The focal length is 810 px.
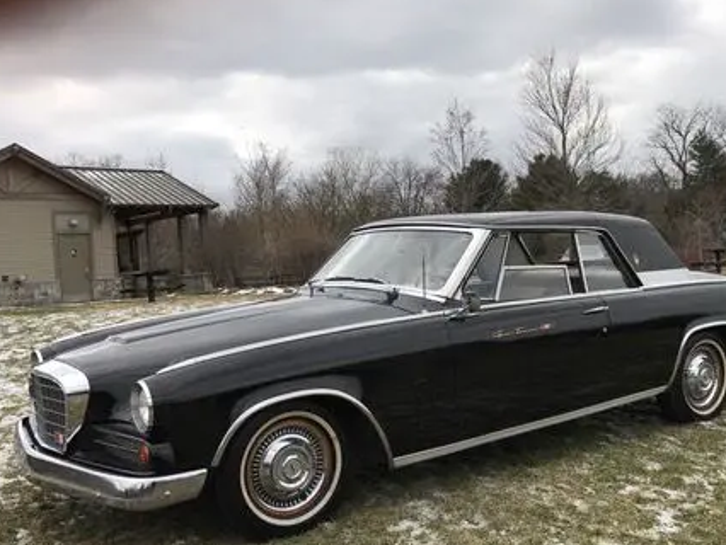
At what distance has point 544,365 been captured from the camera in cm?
465

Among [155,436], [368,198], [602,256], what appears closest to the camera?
[155,436]

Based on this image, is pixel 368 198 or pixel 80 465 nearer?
pixel 80 465

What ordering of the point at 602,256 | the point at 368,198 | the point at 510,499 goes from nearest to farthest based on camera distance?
the point at 510,499, the point at 602,256, the point at 368,198

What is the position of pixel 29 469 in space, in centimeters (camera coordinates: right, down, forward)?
(-158, 94, 400)

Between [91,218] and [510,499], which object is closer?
[510,499]

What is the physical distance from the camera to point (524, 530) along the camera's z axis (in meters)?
3.75

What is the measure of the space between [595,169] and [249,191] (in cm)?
1767

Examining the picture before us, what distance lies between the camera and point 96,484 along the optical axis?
3.60 metres

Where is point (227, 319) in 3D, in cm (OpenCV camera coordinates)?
(-72, 25, 443)

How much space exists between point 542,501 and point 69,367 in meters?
2.44

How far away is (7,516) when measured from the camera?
4.34 meters

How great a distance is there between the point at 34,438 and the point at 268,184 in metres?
38.1

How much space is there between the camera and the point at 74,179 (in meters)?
26.3

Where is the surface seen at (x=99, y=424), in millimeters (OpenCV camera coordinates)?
(-1179, 688, 3745)

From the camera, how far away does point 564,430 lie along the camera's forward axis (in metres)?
5.51

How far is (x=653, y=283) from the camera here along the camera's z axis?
5452 millimetres

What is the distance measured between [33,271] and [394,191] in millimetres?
20004

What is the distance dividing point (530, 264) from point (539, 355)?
626 millimetres

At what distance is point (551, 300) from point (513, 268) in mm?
305

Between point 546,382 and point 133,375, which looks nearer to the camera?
point 133,375

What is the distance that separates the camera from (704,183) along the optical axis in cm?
4489

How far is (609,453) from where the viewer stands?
4898 mm
